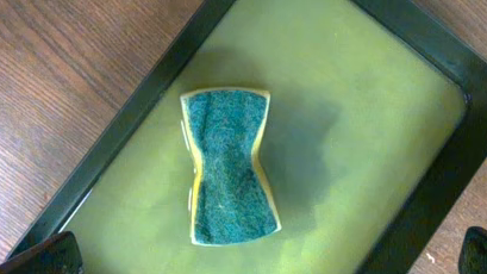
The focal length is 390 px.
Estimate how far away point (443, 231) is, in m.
0.27
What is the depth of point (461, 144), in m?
0.26
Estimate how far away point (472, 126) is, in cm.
25.7
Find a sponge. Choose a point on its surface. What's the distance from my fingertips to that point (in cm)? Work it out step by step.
Where the fingertips would meet: pixel (269, 251), depth ~ 9.5 cm
Sponge: pixel (233, 213), depth ~ 22.2 cm
Forward = object depth - fingertip depth = 22.2 - 9.5 = 12.7 cm
Right of the fingertips ~ -2.2 cm
Down from the fingertips ~ 2.3 cm
Distance = sqrt(forward**2 + right**2 + down**2) = sqrt(12.7**2 + (-2.2)**2 + 2.3**2) = 13.1 cm
